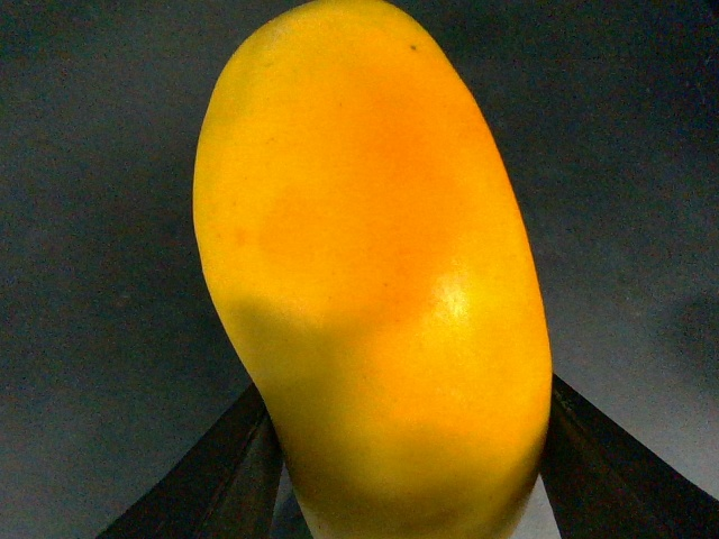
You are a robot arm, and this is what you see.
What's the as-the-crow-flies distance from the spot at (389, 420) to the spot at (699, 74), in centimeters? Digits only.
29.5
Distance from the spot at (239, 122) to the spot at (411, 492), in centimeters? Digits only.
6.5
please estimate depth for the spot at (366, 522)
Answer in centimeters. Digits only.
7.5
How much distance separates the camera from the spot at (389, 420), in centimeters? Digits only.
6.8
